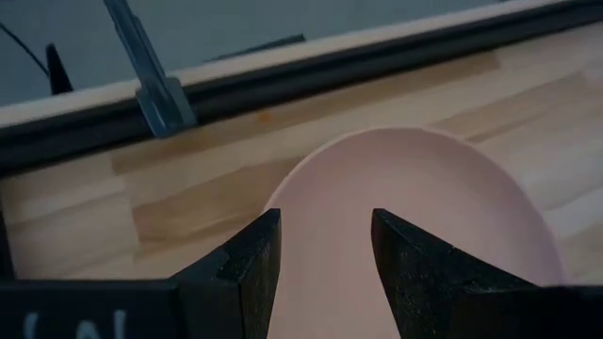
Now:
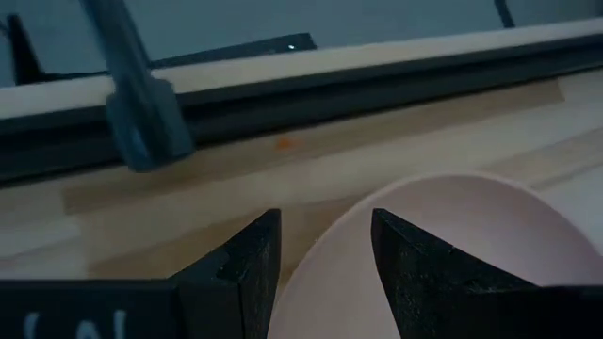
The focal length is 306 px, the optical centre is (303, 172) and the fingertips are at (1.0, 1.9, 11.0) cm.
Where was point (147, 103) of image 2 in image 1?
[164, 93]
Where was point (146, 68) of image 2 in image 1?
[161, 72]
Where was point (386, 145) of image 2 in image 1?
[345, 113]
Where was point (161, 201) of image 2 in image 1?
[178, 163]
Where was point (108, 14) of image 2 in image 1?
[137, 40]
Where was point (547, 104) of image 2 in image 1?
[484, 72]
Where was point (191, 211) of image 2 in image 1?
[199, 169]
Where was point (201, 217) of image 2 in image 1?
[206, 173]
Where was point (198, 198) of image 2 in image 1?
[203, 160]
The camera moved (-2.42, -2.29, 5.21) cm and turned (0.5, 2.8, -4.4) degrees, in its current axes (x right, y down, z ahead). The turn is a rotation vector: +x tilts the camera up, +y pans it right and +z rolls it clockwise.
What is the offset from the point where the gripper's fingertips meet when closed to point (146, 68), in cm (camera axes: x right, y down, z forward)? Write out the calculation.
Match in image 1: (161, 72)
Lens distortion: small
Without the rotation = (161, 72) rotated by (-0.5, -2.8, 4.4) degrees = (151, 61)
Parallax in y = 61 − 68 = -7 px, too small to triangulate
Estimated depth ≈ 10.9 cm
Right of the camera = (x − centre x) × depth / focal length = (146 − 303) × 10.9 / 306 = -5.6 cm
Down from the camera = (y − centre y) × depth / focal length = (68 − 172) × 10.9 / 306 = -3.7 cm
Offset = (right, down, depth) − fingertips = (-5.6, -3.7, 10.9) − (1.0, 1.9, 11.0) = (-6.6, -5.6, -0.1) cm
Would the fingertips close on that exact spot? no
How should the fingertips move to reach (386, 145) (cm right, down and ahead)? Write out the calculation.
Match in image 1: (345, 113)
Lens distortion: small
Without the rotation = (345, 113) rotated by (-0.5, -2.8, 4.4) degrees = (334, 119)
Parallax in x = 334 − 386 = -52 px
Pixels from centre = 334 − 303 = 31 px
Depth = (focal length × move right − pixels from centre × move ahead) / parallax = (306 × (-2.42) − 31 × 5.21) / (-52) = (-740.52 − 161.51) / (-52) = -902.03 / (-52) = 17.3 cm
Right of the camera = (x − centre x) × depth / focal length = (386 − 303) × 17.3 / 306 = 4.7 cm
Down from the camera = (y − centre y) × depth / focal length = (145 − 172) × 17.3 / 306 = -1.5 cm
Offset = (right, down, depth) − fingertips = (4.7, -1.5, 17.3) − (1.0, 1.9, 11.0) = (3.7, -3.4, 6.3) cm
Would the fingertips close on that exact spot? no
